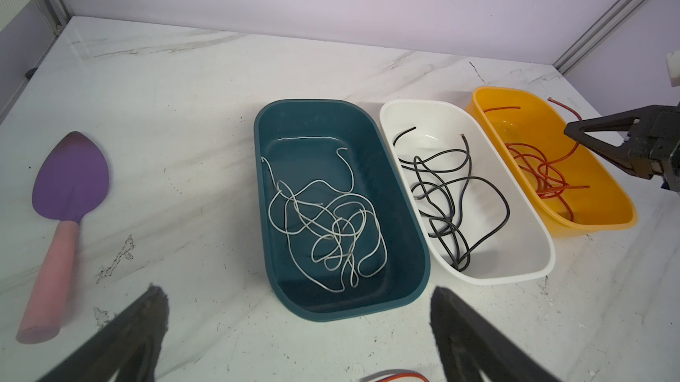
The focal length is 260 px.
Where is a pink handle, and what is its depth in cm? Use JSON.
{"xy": [44, 312], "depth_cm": 21.0}
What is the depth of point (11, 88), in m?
0.371
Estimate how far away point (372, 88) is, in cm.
50.6
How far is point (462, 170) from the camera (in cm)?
41.4
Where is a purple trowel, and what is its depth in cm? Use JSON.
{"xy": [70, 190], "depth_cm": 29.4}
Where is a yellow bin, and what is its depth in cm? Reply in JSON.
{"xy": [602, 204], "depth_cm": 38.6}
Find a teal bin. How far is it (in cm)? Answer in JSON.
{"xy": [302, 130], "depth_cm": 38.7}
